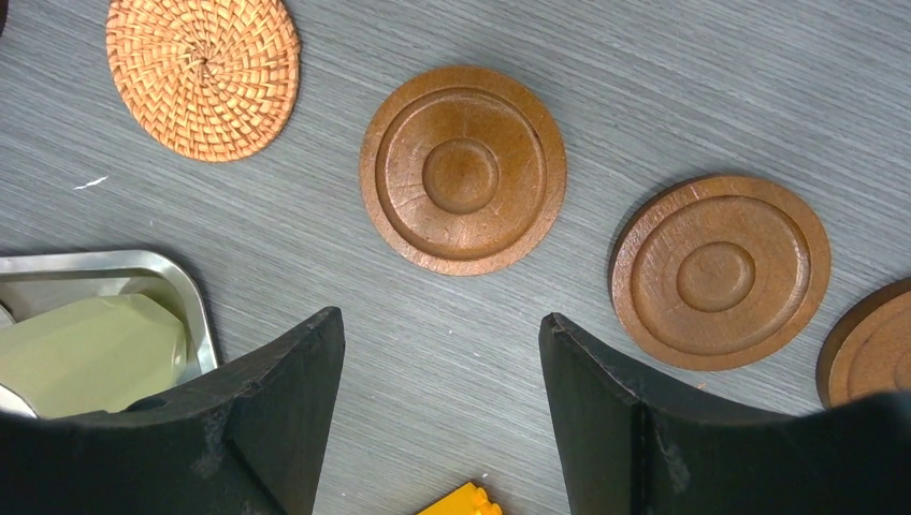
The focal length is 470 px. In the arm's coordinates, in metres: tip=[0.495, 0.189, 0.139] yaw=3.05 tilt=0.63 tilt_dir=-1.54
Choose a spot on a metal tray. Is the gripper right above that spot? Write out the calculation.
Metal tray: at (45, 281)
Going straight down, the gripper lands at: (461, 246)
Offset right in the picture ≈ -0.273 m
Offset up in the picture ≈ -0.032 m
Picture right, in the arm's axes = (cos(yaw), sin(yaw)) = (cos(3.05), sin(3.05)) = (-0.996, 0.091)
Picture up, in the arm's axes = (-sin(yaw), cos(yaw)) = (-0.091, -0.996)
Move = offset right × picture right + offset up × picture up = -0.273 × (-0.996, 0.091) + (-0.032) × (-0.091, -0.996) = (0.275, 0.007) m
Target = tip + move = (0.495, 0.189) + (0.275, 0.007) = (0.770, 0.196) m
Distance to move = √(0.275² + 0.007²) = 0.275 m
Lined up (within 0.02 m)? 0.275 ≥ 0.02, so no
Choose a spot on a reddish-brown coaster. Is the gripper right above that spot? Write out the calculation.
Reddish-brown coaster: at (719, 276)
Going straight down, the gripper lands at: (461, 246)
Offset right in the picture ≈ 0.140 m
Offset up in the picture ≈ -0.014 m
Picture right, in the arm's axes = (cos(yaw), sin(yaw)) = (cos(3.05), sin(3.05)) = (-0.996, 0.091)
Picture up, in the arm's axes = (-sin(yaw), cos(yaw)) = (-0.091, -0.996)
Move = offset right × picture right + offset up × picture up = 0.140 × (-0.996, 0.091) + (-0.014) × (-0.091, -0.996) = (-0.138, 0.027) m
Target = tip + move = (0.495, 0.189) + (-0.138, 0.027) = (0.357, 0.216) m
Distance to move = √((-0.138)² + 0.027²) = 0.141 m
Lined up (within 0.02 m)? 0.141 ≥ 0.02, so no
